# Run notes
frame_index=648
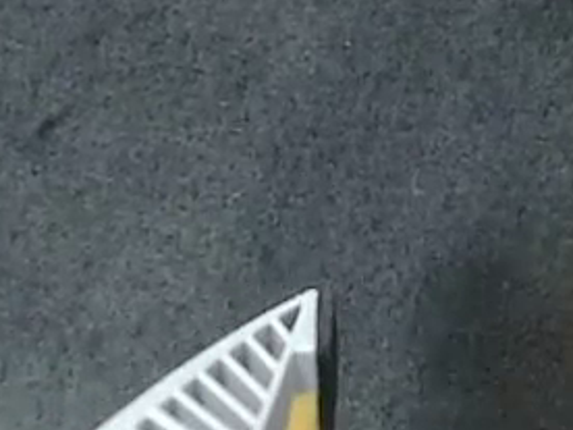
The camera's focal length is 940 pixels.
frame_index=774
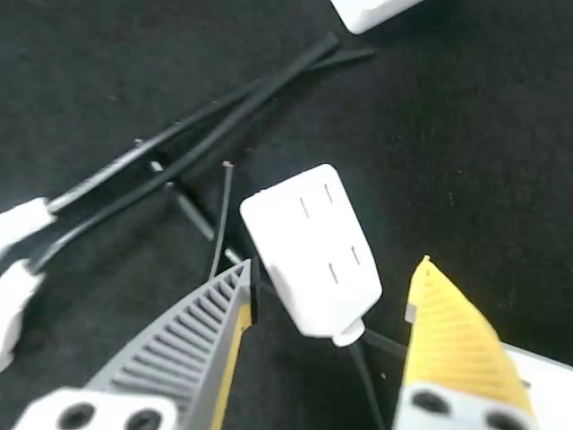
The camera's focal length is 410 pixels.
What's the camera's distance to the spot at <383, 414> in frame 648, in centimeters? 15.0
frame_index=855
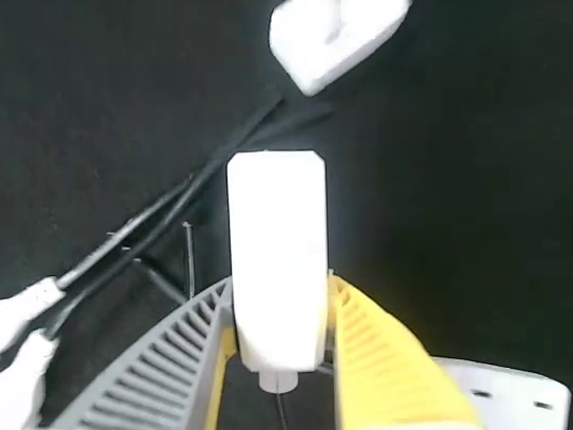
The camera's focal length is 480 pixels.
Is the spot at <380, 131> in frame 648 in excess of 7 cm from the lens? Yes.
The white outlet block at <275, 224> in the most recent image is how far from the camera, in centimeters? 10.7
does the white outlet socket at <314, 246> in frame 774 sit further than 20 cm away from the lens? No.
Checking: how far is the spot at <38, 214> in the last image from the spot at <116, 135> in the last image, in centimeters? 4.2
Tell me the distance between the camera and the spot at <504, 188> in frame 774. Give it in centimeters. 15.4
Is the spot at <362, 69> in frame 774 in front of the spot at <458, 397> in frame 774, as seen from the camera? No.
